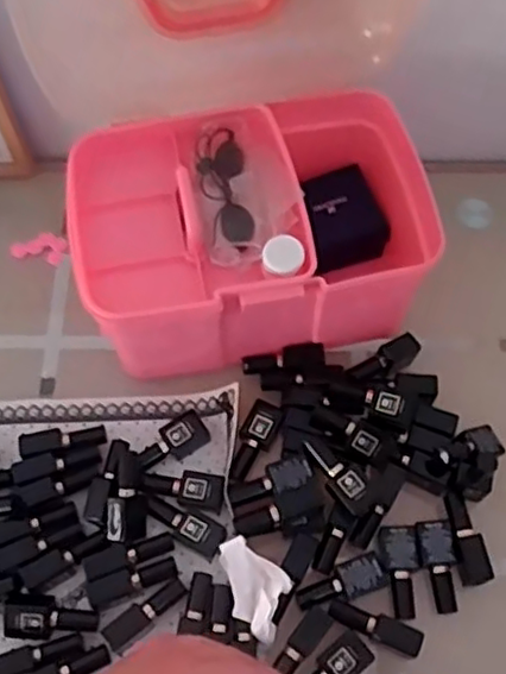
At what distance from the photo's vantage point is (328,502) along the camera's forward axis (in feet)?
2.127

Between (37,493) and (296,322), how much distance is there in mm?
283

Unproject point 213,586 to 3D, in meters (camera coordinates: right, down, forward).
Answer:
(-0.034, 0.212, 0.624)

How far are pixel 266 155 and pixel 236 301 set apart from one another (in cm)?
15.1

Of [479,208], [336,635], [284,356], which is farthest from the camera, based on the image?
[479,208]

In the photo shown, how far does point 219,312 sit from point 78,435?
18.8 cm

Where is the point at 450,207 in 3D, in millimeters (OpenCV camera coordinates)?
(217, -141, 837)

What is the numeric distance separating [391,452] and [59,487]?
299mm

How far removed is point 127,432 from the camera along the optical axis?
2.281 feet

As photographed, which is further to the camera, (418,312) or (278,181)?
(418,312)

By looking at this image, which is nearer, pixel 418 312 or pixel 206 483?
pixel 206 483

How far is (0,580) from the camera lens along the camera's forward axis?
61.5 cm

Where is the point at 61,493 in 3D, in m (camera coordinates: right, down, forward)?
(-0.172, 0.140, 0.660)

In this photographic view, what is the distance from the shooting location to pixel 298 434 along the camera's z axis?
0.674 meters

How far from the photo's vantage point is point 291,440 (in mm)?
674

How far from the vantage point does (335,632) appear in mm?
606

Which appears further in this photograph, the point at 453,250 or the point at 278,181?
the point at 453,250

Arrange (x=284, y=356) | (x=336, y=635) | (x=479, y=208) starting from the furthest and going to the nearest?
(x=479, y=208) → (x=284, y=356) → (x=336, y=635)

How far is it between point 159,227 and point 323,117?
0.187 metres

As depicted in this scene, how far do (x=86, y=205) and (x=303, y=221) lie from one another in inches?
7.99

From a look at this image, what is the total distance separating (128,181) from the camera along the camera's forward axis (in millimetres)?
701

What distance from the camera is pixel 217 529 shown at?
2.127ft

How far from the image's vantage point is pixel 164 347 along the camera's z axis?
27.10 inches
